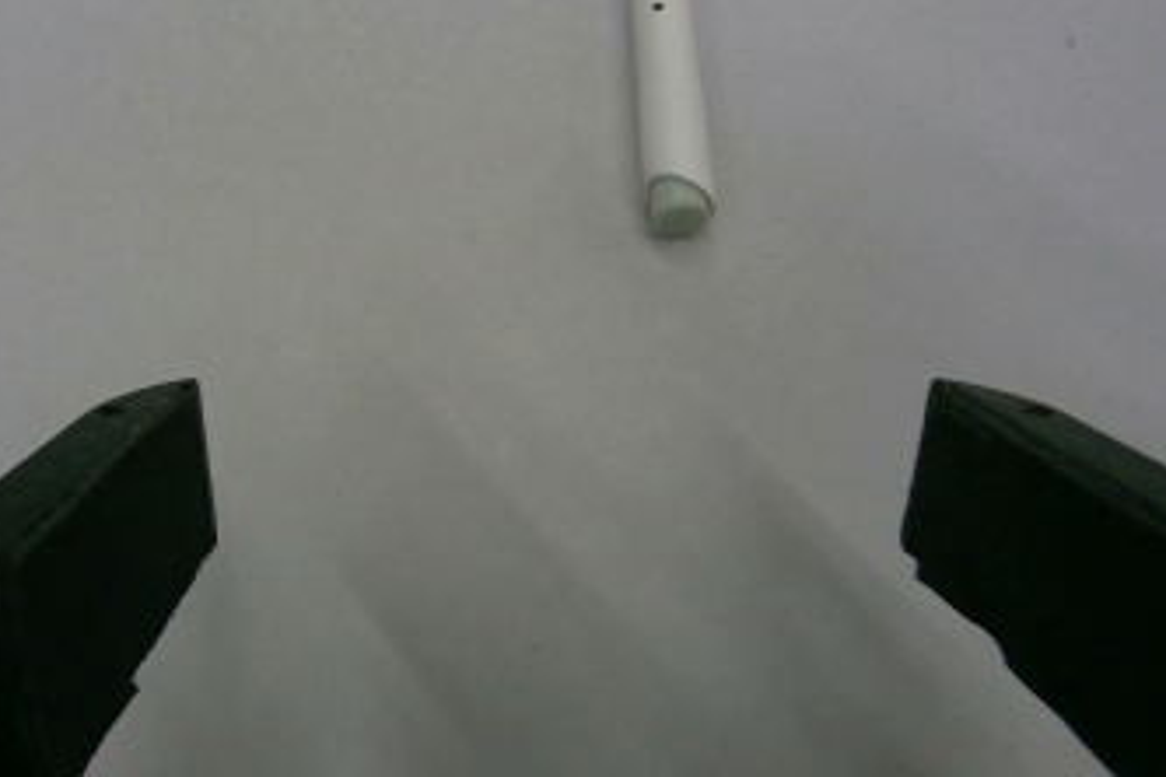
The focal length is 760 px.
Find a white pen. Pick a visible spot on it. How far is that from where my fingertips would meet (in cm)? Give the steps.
Where the fingertips would meet: at (549, 400), depth ≈ 11.2 cm
White pen: at (667, 75), depth ≈ 14.5 cm
Forward = object depth - fingertip depth = 14.5 - 11.2 = 3.3 cm
Right of the fingertips ≈ 2.5 cm
Down from the fingertips ≈ -6.0 cm
Distance = sqrt(forward^2 + right^2 + down^2) = sqrt(3.3^2 + 2.5^2 + (-6.0)^2) = 7.3 cm
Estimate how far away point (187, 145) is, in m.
0.156
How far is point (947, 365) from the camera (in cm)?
13.0
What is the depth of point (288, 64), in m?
0.165
